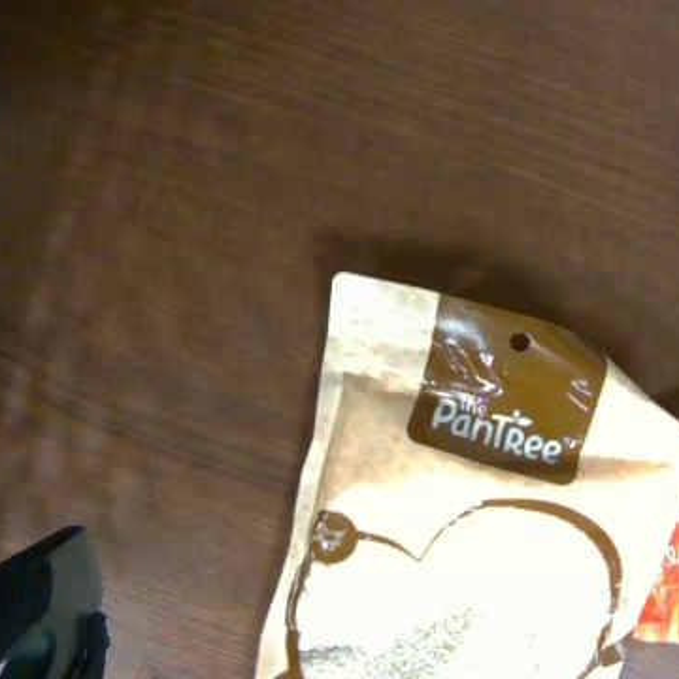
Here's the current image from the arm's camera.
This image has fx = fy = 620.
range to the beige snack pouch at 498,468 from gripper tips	15.6 centimetres
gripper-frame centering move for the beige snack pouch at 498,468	right 3.8 centimetres, then down 8.1 centimetres
